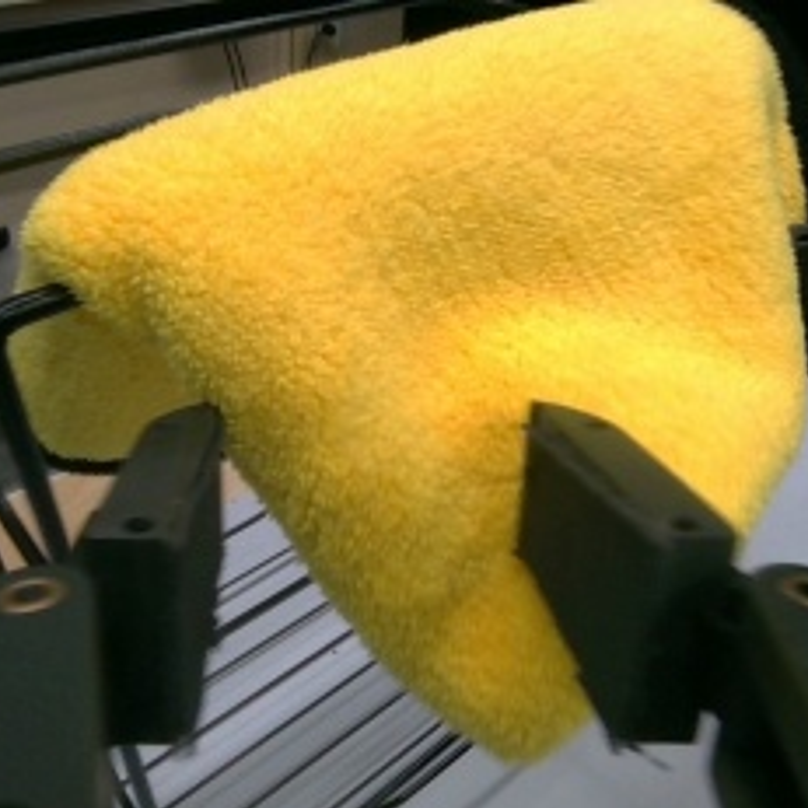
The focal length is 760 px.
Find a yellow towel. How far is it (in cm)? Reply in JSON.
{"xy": [449, 232], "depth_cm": 12.8}
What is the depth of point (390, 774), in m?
0.316
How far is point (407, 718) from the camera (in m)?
0.335
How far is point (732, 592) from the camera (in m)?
0.071
